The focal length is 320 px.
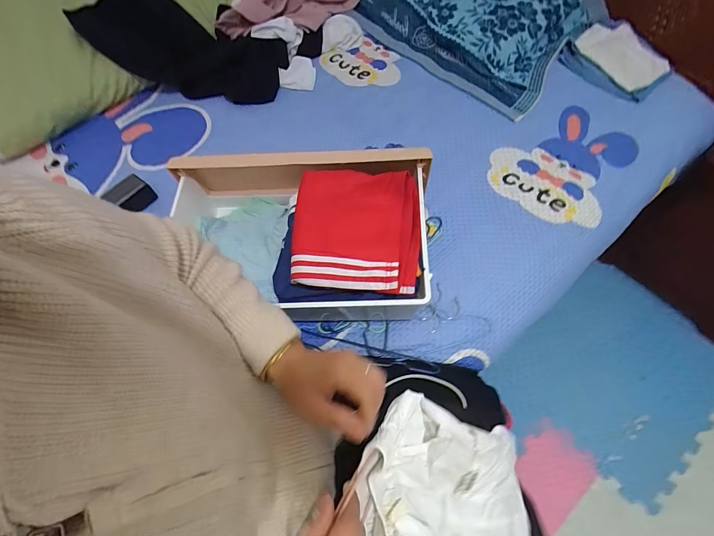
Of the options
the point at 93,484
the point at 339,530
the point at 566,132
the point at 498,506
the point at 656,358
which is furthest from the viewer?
the point at 656,358

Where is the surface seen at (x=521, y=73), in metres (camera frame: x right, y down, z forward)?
(0.400, -0.473, 0.786)

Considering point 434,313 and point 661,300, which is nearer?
point 434,313

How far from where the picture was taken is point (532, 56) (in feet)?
2.58

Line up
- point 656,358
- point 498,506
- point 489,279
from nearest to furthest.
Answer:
point 498,506
point 489,279
point 656,358

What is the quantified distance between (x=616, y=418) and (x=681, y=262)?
1.550 feet

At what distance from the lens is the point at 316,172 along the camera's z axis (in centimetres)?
55.8

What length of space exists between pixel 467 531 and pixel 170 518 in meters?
0.42

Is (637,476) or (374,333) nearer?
(374,333)

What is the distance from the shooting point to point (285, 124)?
83.6 cm

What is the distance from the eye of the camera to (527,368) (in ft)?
3.16

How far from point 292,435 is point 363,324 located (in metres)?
0.26

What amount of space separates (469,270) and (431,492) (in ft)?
1.23

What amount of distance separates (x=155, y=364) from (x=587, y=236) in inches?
29.54

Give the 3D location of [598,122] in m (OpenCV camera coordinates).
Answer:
(0.531, -0.320, 0.712)

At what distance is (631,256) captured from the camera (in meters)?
0.98

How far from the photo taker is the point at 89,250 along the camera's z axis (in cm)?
19.3

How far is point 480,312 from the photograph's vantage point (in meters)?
0.58

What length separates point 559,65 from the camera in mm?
773

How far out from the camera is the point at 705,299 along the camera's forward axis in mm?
912

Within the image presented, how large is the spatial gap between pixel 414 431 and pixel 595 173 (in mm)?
664

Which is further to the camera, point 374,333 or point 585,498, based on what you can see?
point 585,498

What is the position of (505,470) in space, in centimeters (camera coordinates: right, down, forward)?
(21.5, 29.3, 47.0)
